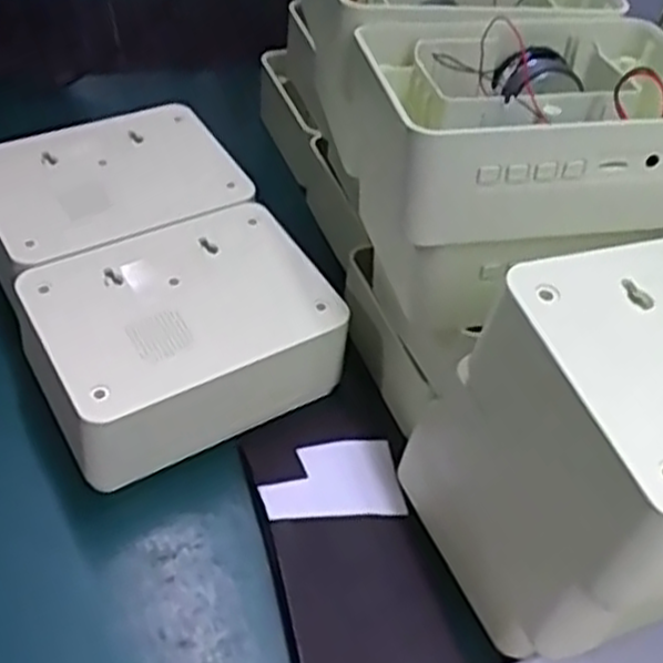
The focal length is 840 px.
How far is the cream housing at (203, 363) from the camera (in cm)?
43.1
